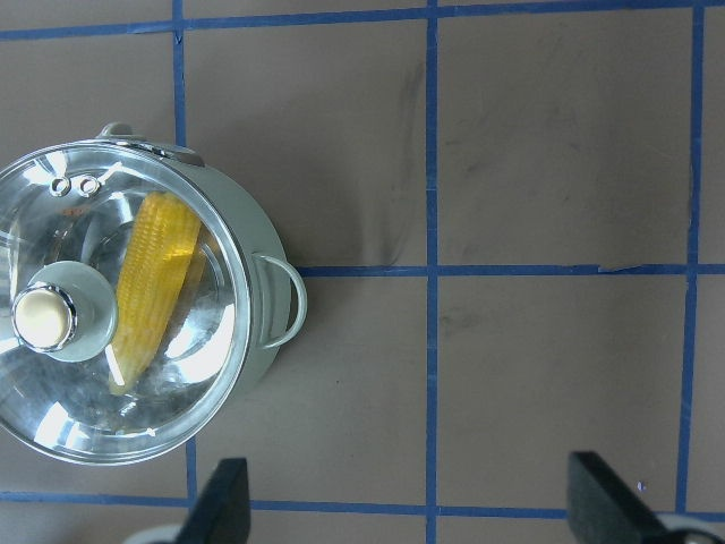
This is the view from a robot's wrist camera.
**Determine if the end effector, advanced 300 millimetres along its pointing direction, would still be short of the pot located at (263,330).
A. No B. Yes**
A. No

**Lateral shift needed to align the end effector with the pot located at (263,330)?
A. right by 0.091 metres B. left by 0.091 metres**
B. left by 0.091 metres

